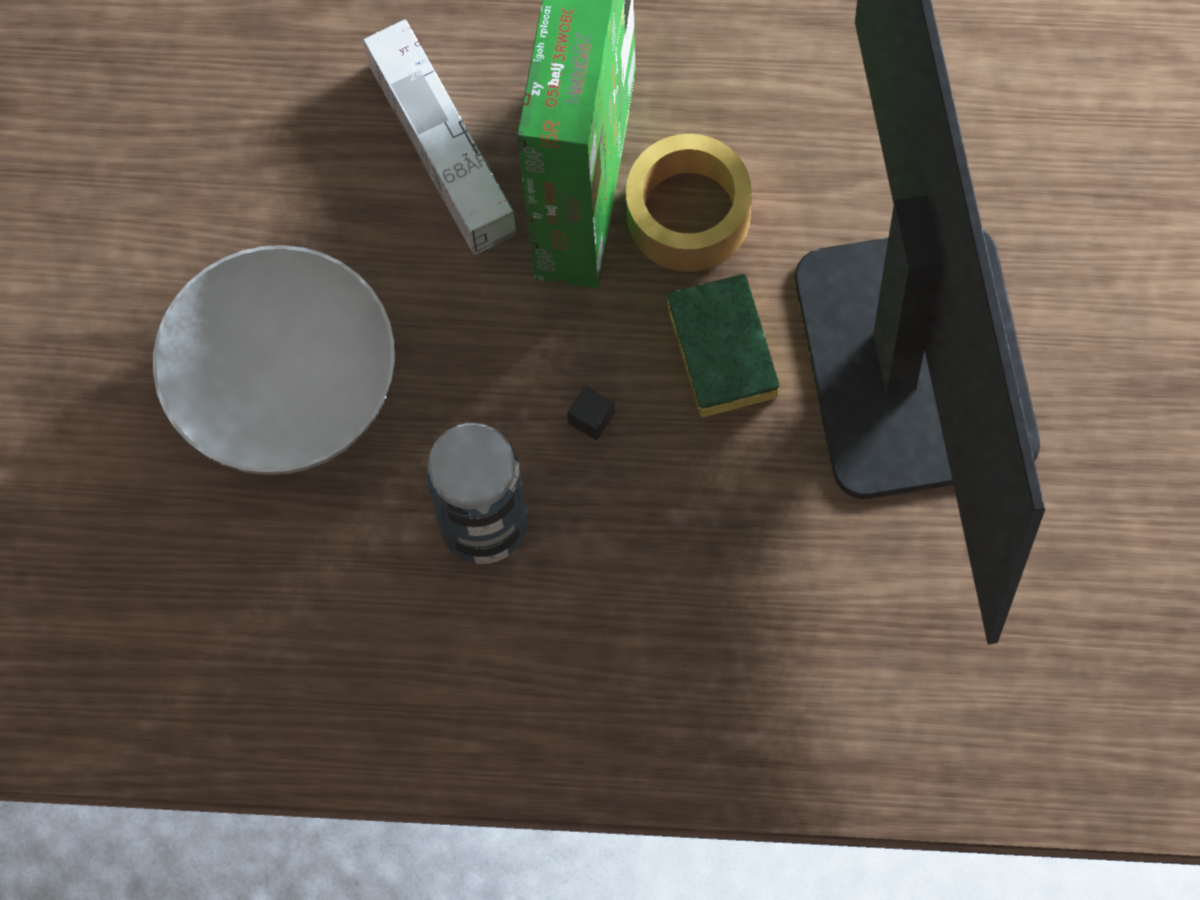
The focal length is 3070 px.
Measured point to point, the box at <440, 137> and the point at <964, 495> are 0.54 m apart.
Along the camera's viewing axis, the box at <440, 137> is 2.55 m out.
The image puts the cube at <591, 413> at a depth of 2.49 m.
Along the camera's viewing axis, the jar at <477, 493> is 2.34 m out.
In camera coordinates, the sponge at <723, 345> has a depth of 2.50 m.
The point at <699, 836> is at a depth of 2.42 m.
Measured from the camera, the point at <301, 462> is 2.48 m away.
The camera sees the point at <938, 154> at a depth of 2.19 m.
